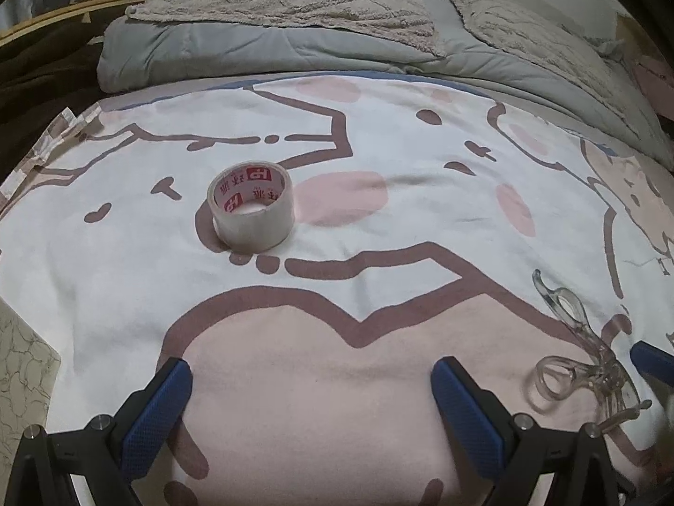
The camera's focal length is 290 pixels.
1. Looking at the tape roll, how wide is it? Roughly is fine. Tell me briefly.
The tape roll is approximately 0.04m in width.
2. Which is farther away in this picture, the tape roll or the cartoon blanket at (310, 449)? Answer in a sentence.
For the tape roll versus the cartoon blanket, the deeper object is the tape roll.
